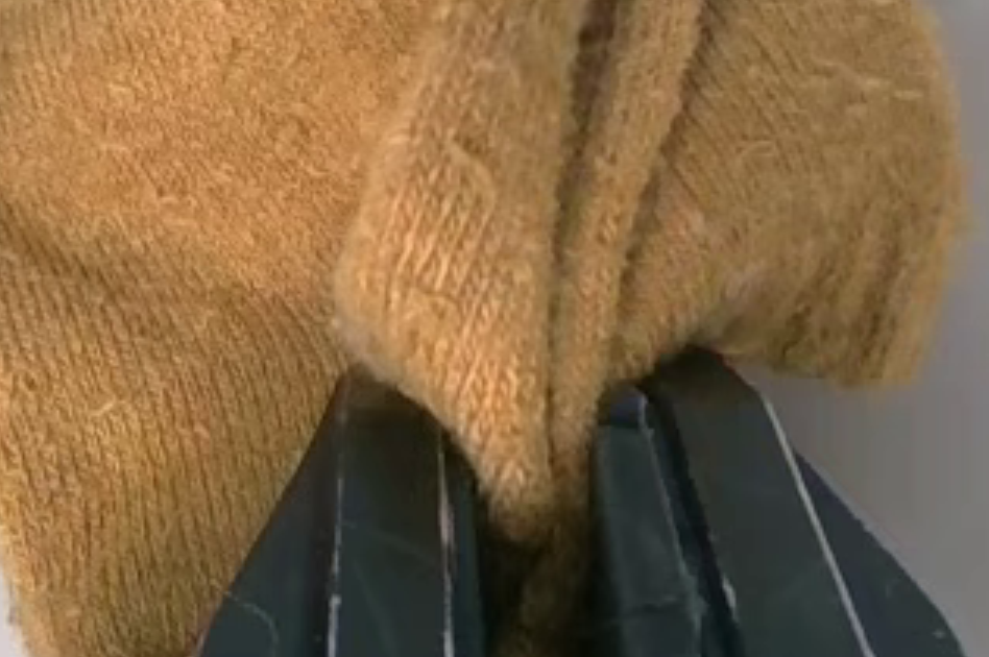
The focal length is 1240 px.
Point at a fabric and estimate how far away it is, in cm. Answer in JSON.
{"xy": [517, 79], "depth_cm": 7.0}
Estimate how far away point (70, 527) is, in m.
0.094
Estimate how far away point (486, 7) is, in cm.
7.1
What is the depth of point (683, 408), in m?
0.071
